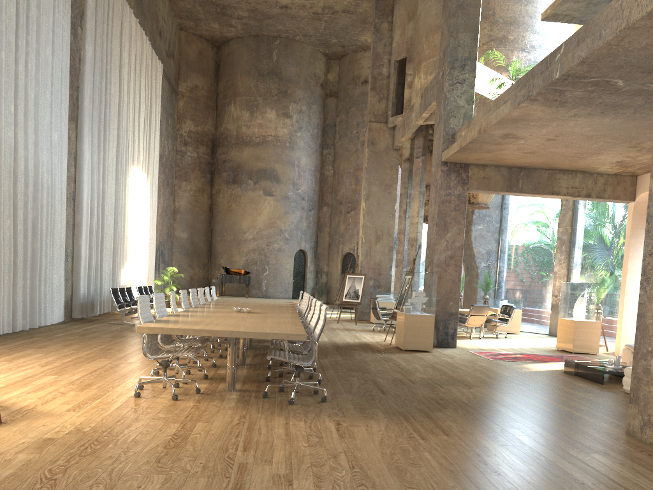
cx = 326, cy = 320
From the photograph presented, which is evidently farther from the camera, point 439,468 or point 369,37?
point 369,37

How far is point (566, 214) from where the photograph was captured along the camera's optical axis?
53.4 feet

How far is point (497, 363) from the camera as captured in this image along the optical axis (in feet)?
32.3

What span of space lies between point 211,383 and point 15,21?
7.42 meters

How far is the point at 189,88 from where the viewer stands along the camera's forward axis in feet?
79.9

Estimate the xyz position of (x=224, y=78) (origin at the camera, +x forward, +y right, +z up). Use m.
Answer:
(24.94, -4.53, 10.79)

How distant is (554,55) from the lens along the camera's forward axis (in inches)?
288

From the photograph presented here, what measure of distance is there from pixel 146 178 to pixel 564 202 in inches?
519

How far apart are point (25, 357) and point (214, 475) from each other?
5357 millimetres

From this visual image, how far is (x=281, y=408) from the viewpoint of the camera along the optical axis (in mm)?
5536

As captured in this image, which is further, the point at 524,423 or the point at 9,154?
the point at 9,154

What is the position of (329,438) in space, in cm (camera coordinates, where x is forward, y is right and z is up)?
(460, 2, -96)

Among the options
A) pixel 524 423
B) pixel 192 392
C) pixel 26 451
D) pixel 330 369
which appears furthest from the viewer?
pixel 330 369

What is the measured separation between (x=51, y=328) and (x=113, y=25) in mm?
8344

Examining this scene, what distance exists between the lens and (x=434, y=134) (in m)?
12.1

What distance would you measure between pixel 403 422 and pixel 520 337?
1120cm

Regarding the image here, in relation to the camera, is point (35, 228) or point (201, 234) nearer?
point (35, 228)

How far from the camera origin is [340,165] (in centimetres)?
2592

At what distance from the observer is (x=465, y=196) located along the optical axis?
458 inches

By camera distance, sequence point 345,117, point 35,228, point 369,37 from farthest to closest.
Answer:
point 345,117
point 369,37
point 35,228

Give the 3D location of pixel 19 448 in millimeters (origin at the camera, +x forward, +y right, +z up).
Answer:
(3918, -2147, -890)

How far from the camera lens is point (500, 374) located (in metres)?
8.53

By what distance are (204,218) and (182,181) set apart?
6.35ft
